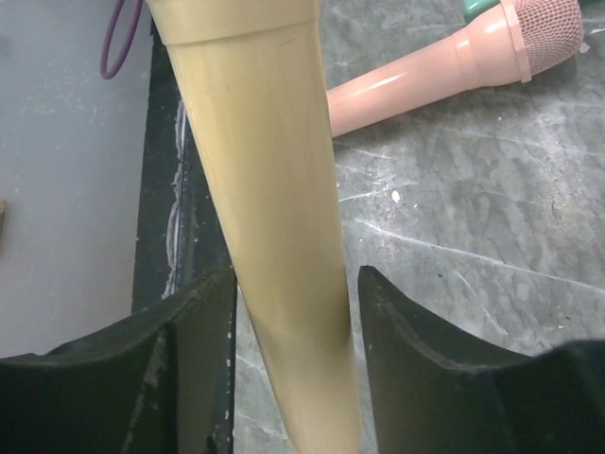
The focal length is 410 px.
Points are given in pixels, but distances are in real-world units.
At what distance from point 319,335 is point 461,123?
20.1 cm

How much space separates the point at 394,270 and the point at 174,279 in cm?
19.6

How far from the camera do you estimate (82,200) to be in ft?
1.490

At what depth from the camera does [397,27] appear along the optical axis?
307 mm

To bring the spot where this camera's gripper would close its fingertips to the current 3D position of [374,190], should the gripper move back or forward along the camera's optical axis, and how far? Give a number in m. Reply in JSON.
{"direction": "forward", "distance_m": 0.141}

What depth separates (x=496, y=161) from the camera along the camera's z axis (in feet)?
0.835

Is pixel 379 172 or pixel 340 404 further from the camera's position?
pixel 379 172

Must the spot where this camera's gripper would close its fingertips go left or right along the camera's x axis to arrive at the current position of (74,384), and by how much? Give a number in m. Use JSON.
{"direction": "left", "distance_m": 0.026}

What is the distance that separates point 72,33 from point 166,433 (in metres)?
0.606

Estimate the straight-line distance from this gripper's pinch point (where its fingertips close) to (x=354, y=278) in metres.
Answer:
0.143

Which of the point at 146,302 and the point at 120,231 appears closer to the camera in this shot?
the point at 146,302

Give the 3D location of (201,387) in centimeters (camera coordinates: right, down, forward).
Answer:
(-2.8, 4.5, 11.4)

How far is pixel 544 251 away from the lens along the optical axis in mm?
232

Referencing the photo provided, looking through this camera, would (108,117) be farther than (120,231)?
Yes

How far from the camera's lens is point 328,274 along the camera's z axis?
12.1cm

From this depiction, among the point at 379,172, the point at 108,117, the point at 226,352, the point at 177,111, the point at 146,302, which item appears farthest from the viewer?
the point at 108,117

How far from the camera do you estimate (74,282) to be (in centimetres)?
43.4

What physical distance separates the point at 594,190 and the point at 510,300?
0.252 feet

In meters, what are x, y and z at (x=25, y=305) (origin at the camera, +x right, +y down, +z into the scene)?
(-0.316, 0.089, 0.470)

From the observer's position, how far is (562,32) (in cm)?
21.5

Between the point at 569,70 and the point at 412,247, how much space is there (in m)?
0.143

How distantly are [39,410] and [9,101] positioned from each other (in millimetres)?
693

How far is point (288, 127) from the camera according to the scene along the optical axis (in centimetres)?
9.3

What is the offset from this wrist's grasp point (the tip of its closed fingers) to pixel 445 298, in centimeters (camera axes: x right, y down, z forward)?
(9.3, 2.6, 10.4)

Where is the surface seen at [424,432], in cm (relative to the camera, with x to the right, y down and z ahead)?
(2.0, 3.4, 6.7)

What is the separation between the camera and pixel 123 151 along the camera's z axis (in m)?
0.434

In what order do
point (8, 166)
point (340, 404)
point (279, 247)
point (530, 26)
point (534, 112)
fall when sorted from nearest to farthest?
1. point (279, 247)
2. point (340, 404)
3. point (530, 26)
4. point (534, 112)
5. point (8, 166)
